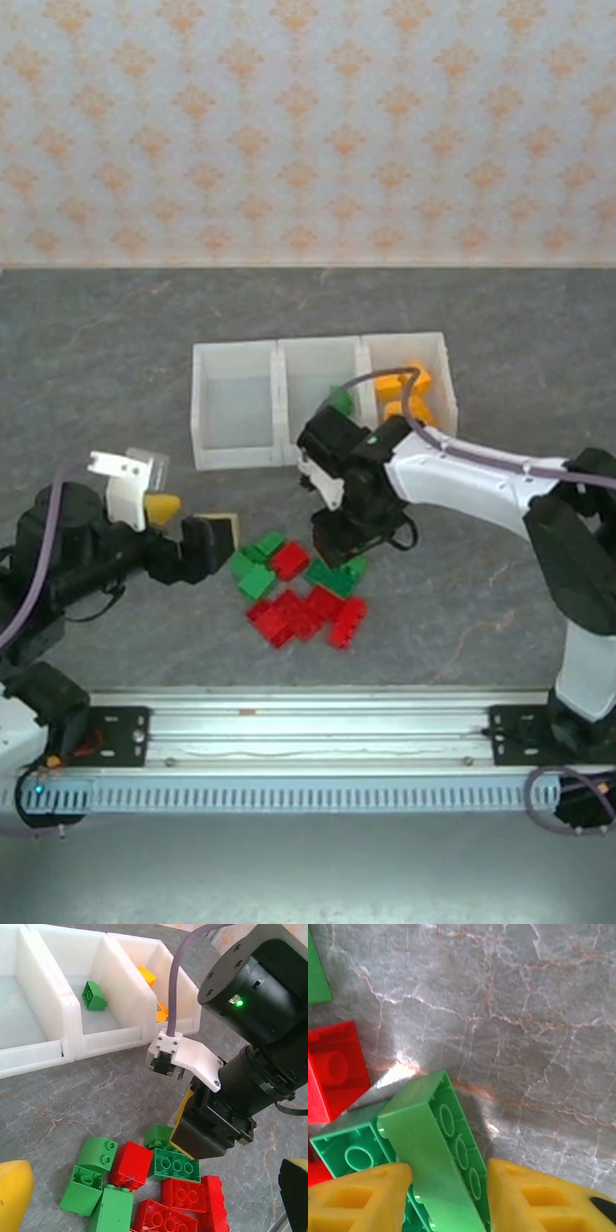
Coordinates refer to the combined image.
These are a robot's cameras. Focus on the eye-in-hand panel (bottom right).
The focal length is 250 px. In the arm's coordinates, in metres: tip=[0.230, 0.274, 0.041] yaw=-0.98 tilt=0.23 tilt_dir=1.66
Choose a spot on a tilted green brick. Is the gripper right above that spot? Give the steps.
Tilted green brick: pixel (431, 1136)
Where the gripper would land: (448, 1170)
Gap right in the picture ≈ -0.004 m
Gap up in the picture ≈ 0.017 m
Picture right, in the arm's axes = (cos(yaw), sin(yaw)) = (cos(-0.98), sin(-0.98)) = (0.557, -0.830)
Picture up, in the arm's axes = (-sin(yaw), cos(yaw)) = (0.830, 0.557)
Move = gap right · picture right + gap up · picture up = -0.004 · (0.557, -0.830) + 0.017 · (0.830, 0.557) = (0.012, 0.013) m
Goal = tip + move = (0.230, 0.274) + (0.012, 0.013) = (0.242, 0.287) m
Length of the move = √(0.012² + 0.013²) = 0.018 m
Lined up (within 0.02 m)? 0.018 < 0.02, so yes
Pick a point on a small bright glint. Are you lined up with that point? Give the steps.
Small bright glint: pixel (399, 1065)
Where the gripper would land: (448, 1170)
Gap right in the picture ≈ -0.027 m
Gap up in the picture ≈ 0.032 m
Picture right, in the arm's axes = (cos(yaw), sin(yaw)) = (cos(-0.98), sin(-0.98)) = (0.557, -0.830)
Picture up, in the arm's axes = (-sin(yaw), cos(yaw)) = (0.830, 0.557)
Move = gap right · picture right + gap up · picture up = -0.027 · (0.557, -0.830) + 0.032 · (0.830, 0.557) = (0.012, 0.040) m
Goal = tip + move = (0.230, 0.274) + (0.012, 0.040) = (0.242, 0.314) m
Length of the move = √(0.012² + 0.040²) = 0.042 m
Lined up (within 0.02 m)? 0.042 ≥ 0.02, so no
